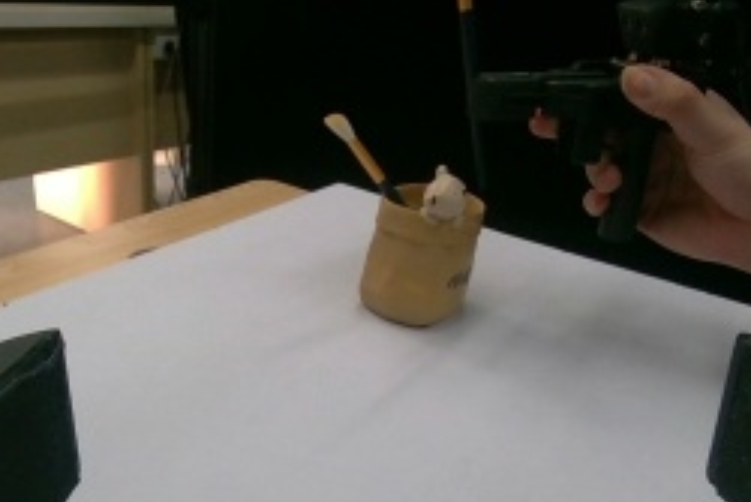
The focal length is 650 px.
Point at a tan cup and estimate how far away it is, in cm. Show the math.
Position in the image: (419, 260)
Edges: (369, 243), (469, 268)
Size in the image = sqrt((469 - 369)^2 + (268 - 243)^2) = 103 px
Actual size ≈ 6.9 cm
Distance from the camera = focal length * actual size / size in the image = 650 * 6.9 / 103 = 43.5 cm
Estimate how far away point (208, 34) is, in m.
1.50
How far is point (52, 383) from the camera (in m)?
0.09
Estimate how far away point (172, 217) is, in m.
0.62
